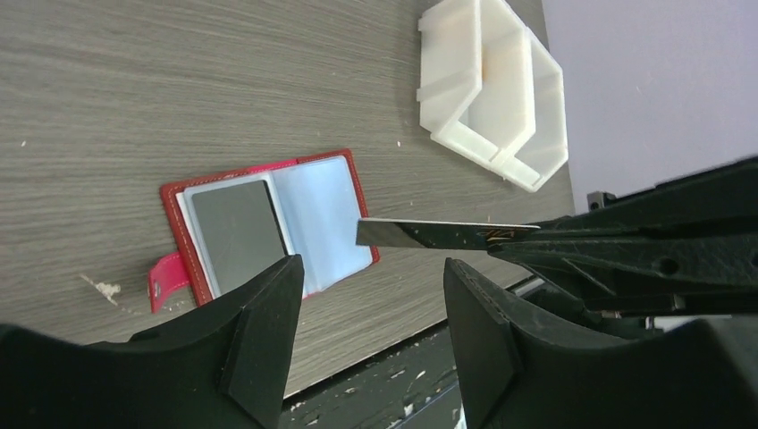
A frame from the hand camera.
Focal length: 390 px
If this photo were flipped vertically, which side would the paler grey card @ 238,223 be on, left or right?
left
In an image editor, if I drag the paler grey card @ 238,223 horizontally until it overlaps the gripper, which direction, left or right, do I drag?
right
